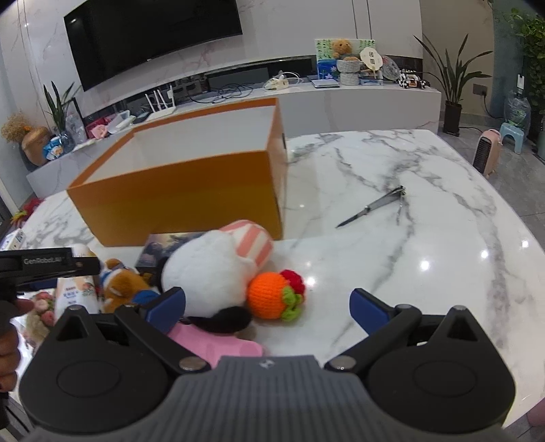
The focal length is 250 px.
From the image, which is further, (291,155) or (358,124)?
(358,124)

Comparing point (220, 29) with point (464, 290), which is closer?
point (464, 290)

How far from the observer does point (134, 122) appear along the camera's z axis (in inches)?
57.20

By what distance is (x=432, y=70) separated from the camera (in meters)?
1.26

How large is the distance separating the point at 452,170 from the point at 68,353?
0.52 meters

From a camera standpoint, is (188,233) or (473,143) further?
(473,143)

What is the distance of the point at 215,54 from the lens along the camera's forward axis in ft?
4.31

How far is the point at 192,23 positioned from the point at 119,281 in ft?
5.15

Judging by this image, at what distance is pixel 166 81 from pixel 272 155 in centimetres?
164.3

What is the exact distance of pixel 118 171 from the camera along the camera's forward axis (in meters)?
0.39

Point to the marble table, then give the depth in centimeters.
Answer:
(409, 272), 23.9 centimeters

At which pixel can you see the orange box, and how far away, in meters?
(184, 201), 0.274 meters

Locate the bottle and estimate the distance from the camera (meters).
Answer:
(77,289), 0.207 meters

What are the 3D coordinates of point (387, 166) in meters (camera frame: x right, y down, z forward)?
(0.204, -0.108, 0.395)

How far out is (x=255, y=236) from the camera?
0.762ft

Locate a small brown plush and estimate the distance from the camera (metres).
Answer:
(123, 284), 0.189 metres

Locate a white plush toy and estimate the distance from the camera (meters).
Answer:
[208,272], 0.201 meters

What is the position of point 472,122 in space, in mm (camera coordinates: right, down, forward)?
(1660, -871, 1440)

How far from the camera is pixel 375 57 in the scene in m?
1.22

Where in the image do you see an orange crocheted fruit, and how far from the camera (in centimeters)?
[269,294], 20.8 centimeters

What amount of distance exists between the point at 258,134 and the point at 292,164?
8.2cm

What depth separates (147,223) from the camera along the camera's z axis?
0.30 meters

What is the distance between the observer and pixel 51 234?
1.389 feet
